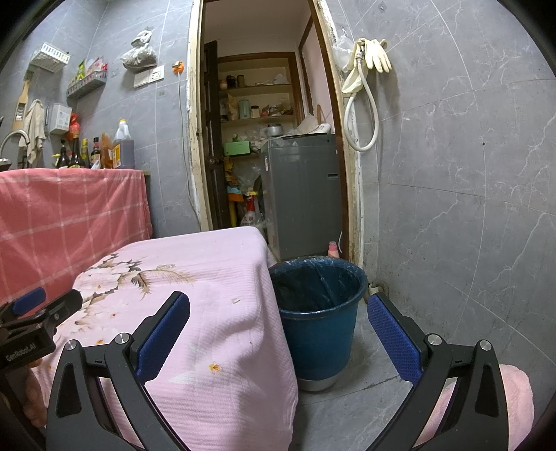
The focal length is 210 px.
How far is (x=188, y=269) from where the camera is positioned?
1.103ft

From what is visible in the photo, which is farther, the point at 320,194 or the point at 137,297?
the point at 320,194

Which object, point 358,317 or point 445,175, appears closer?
point 445,175

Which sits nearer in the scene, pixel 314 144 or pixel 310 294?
pixel 310 294

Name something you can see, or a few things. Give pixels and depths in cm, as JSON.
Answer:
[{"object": "blue bin", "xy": [318, 323], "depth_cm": 38.7}]

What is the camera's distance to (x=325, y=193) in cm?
132.0

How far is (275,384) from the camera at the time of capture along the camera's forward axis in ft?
0.85

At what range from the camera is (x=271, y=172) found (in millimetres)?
1252

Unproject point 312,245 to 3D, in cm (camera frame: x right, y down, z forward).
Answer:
(24.3, 9.4, 139.1)

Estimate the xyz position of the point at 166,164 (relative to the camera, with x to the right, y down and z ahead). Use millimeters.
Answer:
(-484, -295, 828)

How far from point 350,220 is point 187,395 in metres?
1.01

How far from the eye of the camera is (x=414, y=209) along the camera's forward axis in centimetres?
69.2

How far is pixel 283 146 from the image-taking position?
1217 millimetres

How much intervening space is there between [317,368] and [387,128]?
36.42 inches

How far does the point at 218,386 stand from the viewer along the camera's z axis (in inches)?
5.89

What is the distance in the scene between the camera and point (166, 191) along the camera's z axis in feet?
2.81

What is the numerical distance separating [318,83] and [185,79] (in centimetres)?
122.0

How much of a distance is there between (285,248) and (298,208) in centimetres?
26.9
